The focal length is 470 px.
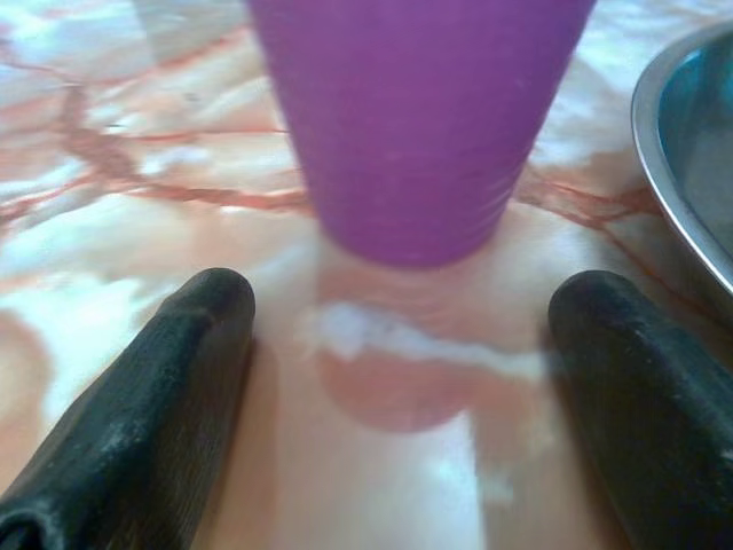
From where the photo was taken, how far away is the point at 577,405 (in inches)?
3.40

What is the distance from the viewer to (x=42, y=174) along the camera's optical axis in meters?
0.161

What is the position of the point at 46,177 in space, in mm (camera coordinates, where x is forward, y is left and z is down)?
(159, 111, -32)

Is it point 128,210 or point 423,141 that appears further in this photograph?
point 128,210

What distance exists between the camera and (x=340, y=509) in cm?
8.5

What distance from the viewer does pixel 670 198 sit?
0.095 m

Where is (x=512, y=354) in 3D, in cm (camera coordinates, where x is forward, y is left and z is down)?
(10.6, -3.2, 1.9)

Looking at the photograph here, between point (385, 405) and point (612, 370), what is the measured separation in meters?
0.045

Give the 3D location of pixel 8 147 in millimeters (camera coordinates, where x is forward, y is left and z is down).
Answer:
(174, 136, -46)

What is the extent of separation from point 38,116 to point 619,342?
0.730 feet

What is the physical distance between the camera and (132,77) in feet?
0.693

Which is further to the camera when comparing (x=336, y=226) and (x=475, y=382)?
(x=336, y=226)

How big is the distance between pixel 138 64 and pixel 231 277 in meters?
0.179

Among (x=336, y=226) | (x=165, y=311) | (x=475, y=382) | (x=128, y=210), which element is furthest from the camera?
(x=128, y=210)

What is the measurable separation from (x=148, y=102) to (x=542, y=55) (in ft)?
0.564

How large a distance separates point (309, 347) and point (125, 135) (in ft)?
0.410

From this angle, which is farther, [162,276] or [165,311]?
[162,276]

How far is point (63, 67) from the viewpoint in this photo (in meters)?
0.221

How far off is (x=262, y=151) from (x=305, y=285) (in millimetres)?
66

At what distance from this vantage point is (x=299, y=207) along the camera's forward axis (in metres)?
0.143

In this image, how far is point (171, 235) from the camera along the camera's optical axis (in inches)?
5.39

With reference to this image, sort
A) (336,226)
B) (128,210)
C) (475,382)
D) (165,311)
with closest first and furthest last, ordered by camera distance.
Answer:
(165,311), (475,382), (336,226), (128,210)

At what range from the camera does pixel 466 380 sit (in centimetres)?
10.2
